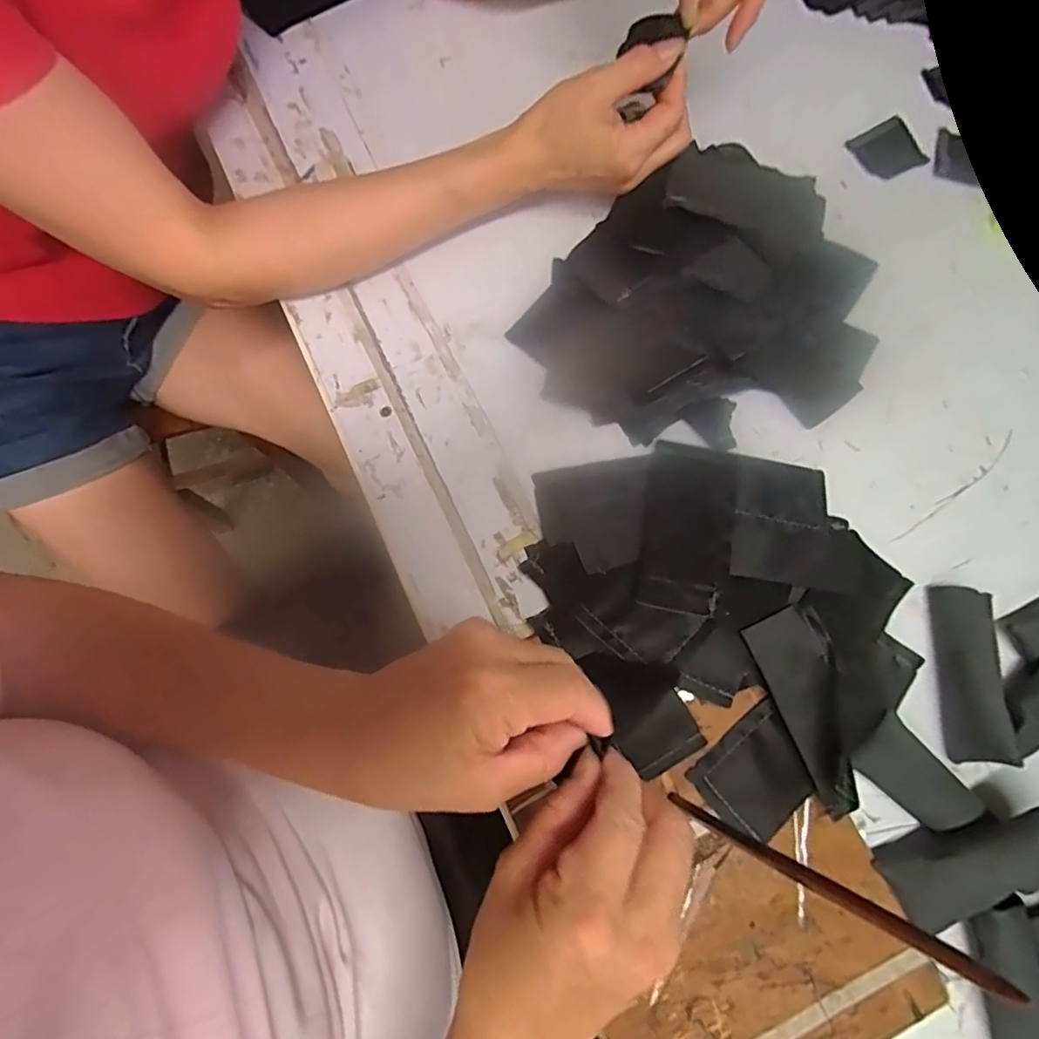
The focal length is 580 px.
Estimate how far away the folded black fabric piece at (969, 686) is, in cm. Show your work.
Edges: (949, 585), (985, 762)
Real span ≈ 11.2 cm
Span in the image = sqrt((985 - 949)^2 + (762 - 585)^2) = 181 px
Distance = focal length * real span / span in the image = 580 * 11.2 / 181 = 35.9 cm
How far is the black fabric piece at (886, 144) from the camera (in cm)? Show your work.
Edges: (861, 166), (914, 138)
Real span ≈ 5.0 cm
Span in the image = sqrt((914 - 861)^2 + (166 - 138)^2) = 60 px
Distance = focal length * real span / span in the image = 580 * 5.0 / 60 = 48.3 cm
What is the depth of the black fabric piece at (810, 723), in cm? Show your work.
Edges: (766, 618), (857, 807)
Real span ≈ 12.4 cm
Span in the image = sqrt((857 - 766)^2 + (807 - 618)^2) = 210 px
Distance = focal length * real span / span in the image = 580 * 12.4 / 210 = 34.2 cm
